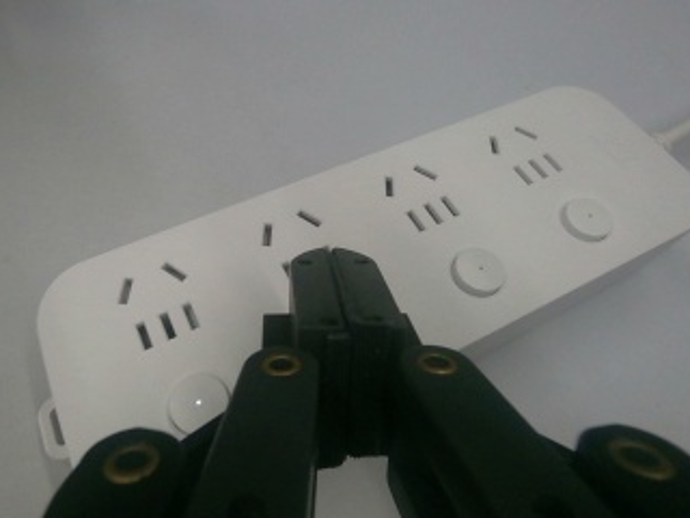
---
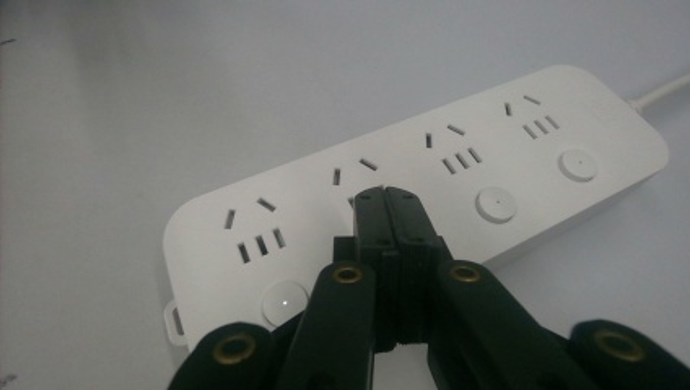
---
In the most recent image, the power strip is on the right.
